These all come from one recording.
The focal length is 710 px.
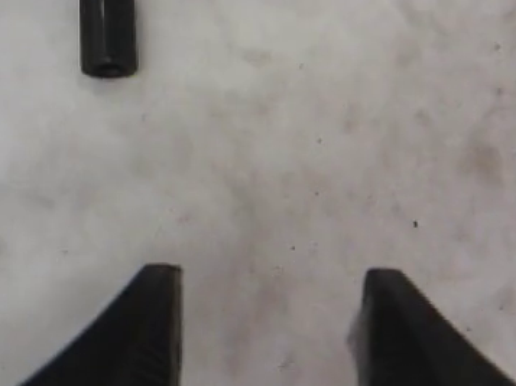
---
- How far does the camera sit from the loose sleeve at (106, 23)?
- 21.7 centimeters.
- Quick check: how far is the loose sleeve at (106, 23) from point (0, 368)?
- 10.4 centimeters.
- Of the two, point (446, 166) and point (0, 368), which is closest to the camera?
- Point (0, 368).
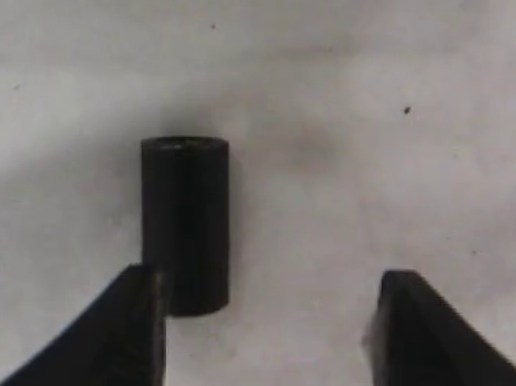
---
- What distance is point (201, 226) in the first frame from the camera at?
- 22.7 centimeters.
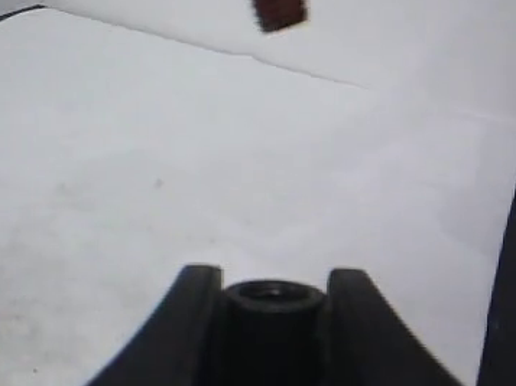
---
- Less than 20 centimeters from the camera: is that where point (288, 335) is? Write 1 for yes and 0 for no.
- 1
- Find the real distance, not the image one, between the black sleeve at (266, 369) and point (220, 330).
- 0.9 centimeters.
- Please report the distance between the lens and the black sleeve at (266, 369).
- 11.2 centimeters.
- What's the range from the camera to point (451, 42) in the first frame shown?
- 26.5 centimeters.
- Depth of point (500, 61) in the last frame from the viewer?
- 70.5 centimeters.
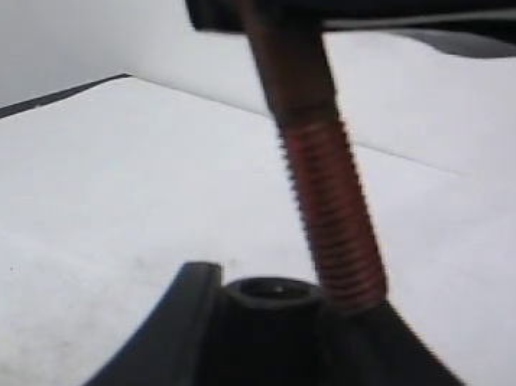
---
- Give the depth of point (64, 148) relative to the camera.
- 70.7 centimeters.
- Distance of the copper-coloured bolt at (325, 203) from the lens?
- 9.2 centimeters.
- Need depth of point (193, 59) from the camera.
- 88.5 centimeters.
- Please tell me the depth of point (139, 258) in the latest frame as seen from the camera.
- 54.4 centimeters.
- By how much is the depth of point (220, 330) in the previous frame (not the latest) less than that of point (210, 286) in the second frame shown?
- 3.4 centimeters.
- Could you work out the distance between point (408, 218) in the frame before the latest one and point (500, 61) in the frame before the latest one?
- 25.1 centimeters.
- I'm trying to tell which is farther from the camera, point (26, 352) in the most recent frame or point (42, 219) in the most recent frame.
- Point (42, 219) in the most recent frame.
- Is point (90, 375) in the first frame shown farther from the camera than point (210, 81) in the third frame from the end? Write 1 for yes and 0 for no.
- 0
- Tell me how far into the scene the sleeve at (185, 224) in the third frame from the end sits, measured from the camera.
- 14.1 centimeters.
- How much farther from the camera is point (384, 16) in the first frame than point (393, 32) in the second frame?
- 10.1 centimeters.
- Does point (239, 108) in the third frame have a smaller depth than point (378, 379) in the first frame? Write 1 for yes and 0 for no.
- 0
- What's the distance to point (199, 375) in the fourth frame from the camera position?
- 9.2 centimeters.
